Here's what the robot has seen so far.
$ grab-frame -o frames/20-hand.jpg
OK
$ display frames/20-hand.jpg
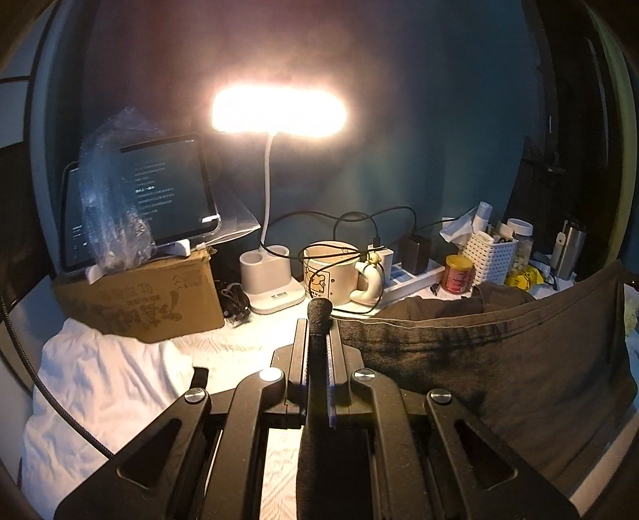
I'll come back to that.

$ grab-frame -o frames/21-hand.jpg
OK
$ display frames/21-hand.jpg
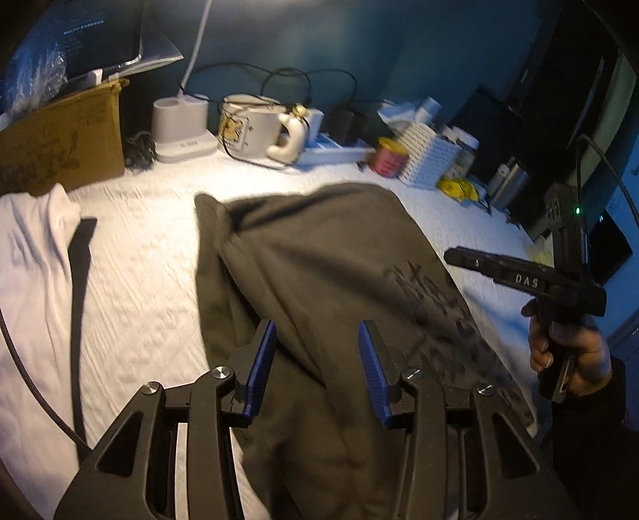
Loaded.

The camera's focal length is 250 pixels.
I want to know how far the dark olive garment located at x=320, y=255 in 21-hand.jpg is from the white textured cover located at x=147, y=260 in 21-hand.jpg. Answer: 156 millimeters.
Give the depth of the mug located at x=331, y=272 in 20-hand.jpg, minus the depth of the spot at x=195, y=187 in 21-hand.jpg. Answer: 130 millimeters.
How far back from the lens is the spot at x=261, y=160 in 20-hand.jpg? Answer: 333 millimeters.
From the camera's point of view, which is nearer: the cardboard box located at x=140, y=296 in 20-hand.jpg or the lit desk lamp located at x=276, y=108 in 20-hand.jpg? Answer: The lit desk lamp.
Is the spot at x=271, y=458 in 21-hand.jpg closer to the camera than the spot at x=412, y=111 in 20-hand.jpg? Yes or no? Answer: Yes.
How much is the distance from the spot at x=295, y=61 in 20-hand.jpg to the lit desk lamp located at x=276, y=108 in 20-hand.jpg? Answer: 136 millimeters.
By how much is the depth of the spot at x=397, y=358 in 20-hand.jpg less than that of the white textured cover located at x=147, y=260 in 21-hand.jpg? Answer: 35 millimeters.
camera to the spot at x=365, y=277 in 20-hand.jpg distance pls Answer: 391 millimeters.
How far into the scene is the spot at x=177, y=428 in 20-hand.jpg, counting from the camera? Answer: 50 millimeters.
